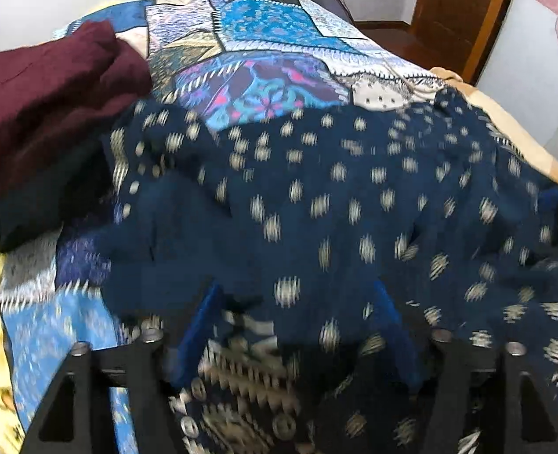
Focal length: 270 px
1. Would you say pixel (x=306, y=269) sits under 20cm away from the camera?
Yes.
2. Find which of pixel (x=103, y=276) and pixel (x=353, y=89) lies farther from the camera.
Pixel (x=353, y=89).
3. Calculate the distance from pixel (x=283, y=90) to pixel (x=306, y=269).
20cm.
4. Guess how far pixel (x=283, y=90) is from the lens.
25cm.
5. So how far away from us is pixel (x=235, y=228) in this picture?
16cm.
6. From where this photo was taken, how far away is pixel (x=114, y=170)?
20cm.
